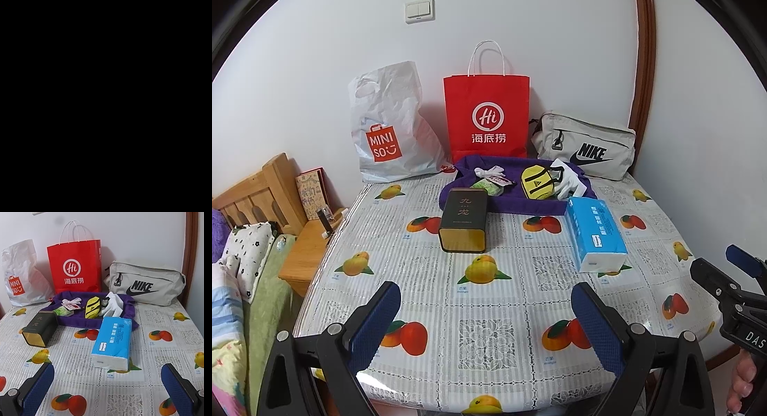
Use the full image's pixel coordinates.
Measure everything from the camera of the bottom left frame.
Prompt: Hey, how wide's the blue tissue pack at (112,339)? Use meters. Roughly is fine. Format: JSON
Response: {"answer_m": 0.09}

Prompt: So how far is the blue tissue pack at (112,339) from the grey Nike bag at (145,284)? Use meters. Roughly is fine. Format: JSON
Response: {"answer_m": 0.34}

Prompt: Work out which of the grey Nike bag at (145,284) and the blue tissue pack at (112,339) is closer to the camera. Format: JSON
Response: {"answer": "blue tissue pack"}

